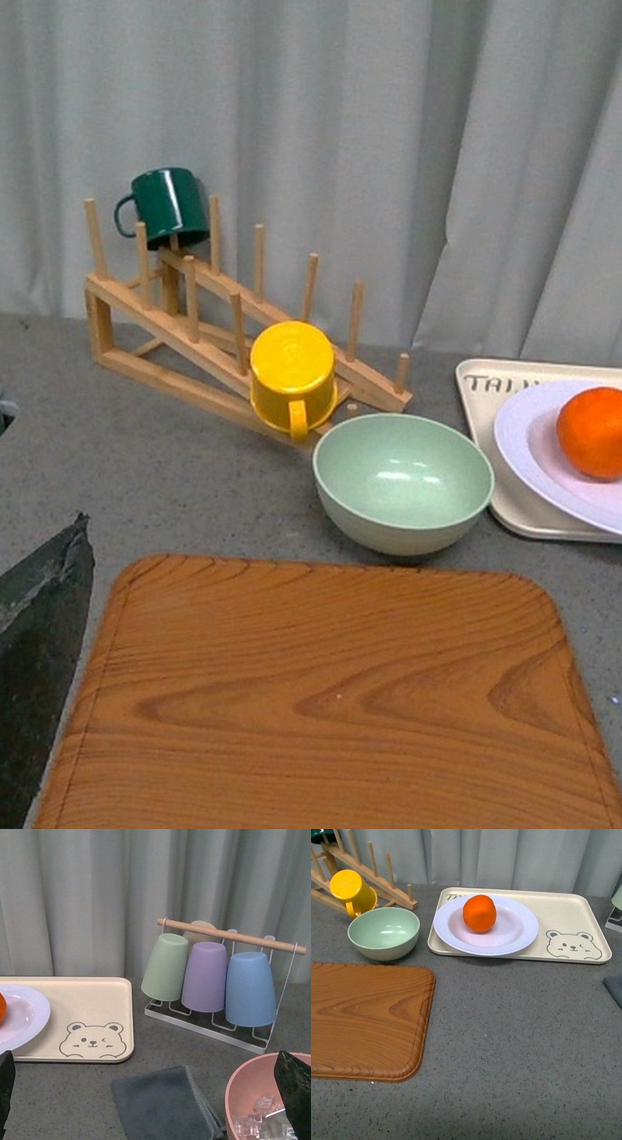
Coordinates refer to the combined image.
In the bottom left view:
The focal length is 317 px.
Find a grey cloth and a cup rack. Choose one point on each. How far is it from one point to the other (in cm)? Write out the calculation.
Grey cloth: pixel (167, 1110), depth: about 42.8 cm
Cup rack: pixel (207, 1031), depth: about 57.8 cm
Difference across the image: about 13.3 cm
Depth difference = 57.8 - 42.8 = 15.0 cm
Total distance = sqrt(difference across the image^2 + depth difference^2) = sqrt(13.3^2 + 15.0^2) = 20.0 cm
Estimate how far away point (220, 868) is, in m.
0.653
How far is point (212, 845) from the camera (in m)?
0.641
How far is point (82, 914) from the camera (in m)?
0.702
